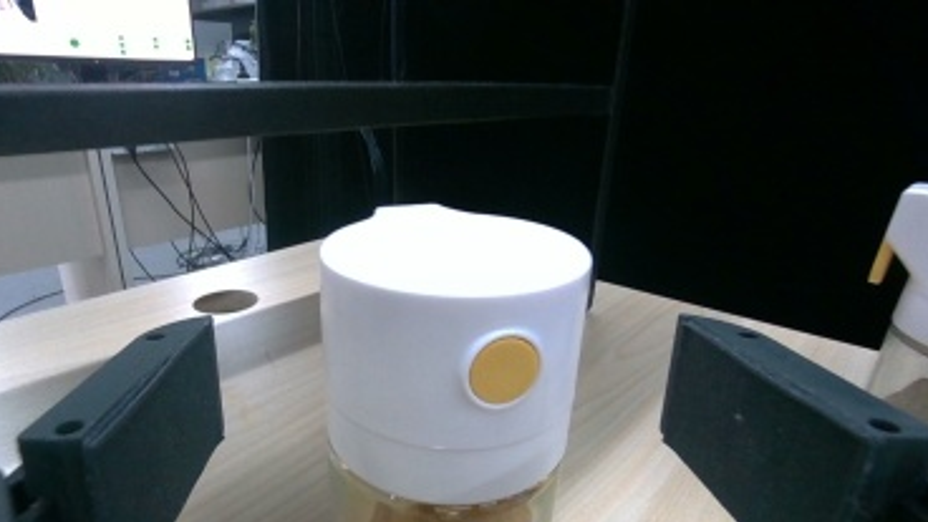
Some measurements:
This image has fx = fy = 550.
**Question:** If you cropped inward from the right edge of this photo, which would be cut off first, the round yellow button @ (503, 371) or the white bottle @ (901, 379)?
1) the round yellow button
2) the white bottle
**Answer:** 2

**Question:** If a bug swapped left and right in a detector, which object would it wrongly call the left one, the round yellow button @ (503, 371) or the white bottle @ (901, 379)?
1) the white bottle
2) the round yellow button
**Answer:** 1

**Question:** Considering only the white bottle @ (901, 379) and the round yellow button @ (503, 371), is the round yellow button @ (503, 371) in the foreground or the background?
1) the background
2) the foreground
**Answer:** 2

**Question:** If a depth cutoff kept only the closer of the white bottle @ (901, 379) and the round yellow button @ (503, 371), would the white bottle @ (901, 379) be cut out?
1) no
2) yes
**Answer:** 2

